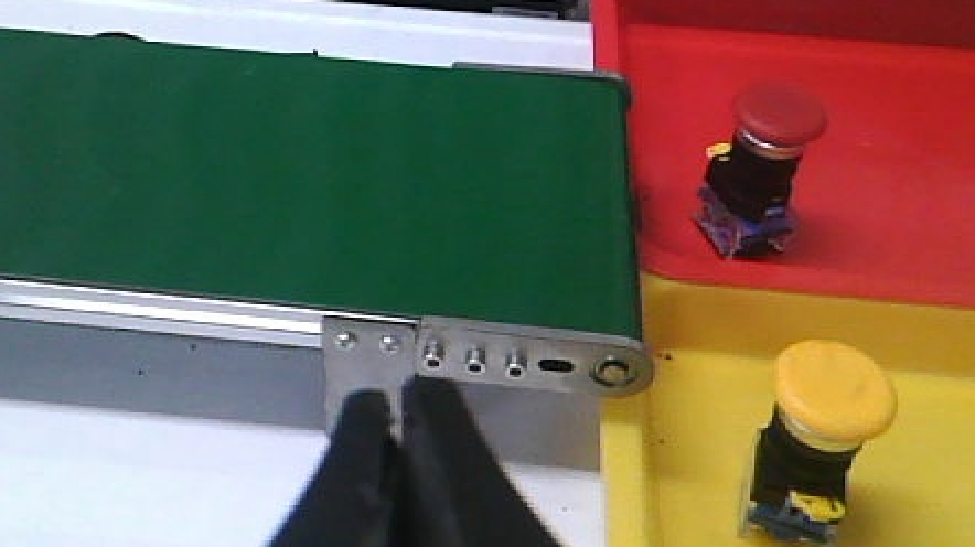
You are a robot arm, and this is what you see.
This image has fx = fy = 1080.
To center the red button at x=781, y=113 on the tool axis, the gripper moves 15.5 centimetres to the right and 6.2 centimetres down.
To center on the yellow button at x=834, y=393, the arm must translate right.
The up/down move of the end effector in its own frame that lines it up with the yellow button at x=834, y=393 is 11.3 centimetres down.
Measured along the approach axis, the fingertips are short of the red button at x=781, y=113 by 32.9 centimetres.
